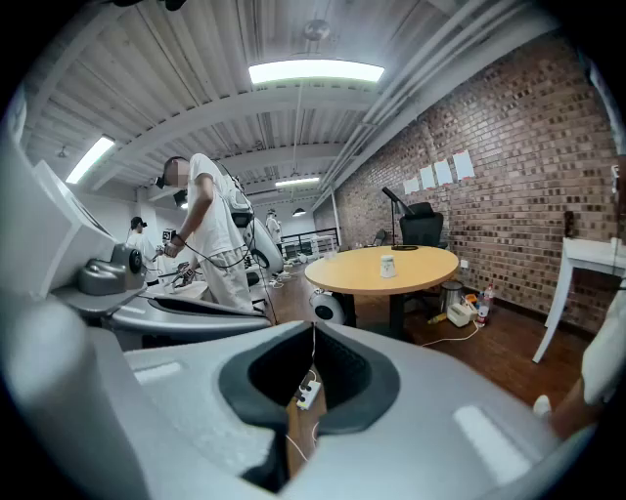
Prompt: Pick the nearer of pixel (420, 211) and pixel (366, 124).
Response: pixel (420, 211)

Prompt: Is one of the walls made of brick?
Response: Yes, it is.

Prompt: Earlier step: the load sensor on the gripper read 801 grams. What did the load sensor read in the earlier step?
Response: 801 grams

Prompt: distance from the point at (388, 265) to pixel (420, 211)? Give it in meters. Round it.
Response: 1.3 meters

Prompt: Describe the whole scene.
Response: A wide-angle view shows an indoor workspace with a metal ceiling, bright lights and a brick wall with papers on it. A round table with a small white container on top stands on a dark wood floor, with a black office chair behind it. On the left, a person in white clothes is standing beside some grey and white equipment, and a grey gripper fills the foreground.

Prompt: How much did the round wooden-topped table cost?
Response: The photo can't show that.

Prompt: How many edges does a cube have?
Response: A cube has twelve edges.

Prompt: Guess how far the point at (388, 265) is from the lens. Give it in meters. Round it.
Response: 0.6 meters

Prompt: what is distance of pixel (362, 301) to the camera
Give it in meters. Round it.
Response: 1.9 meters

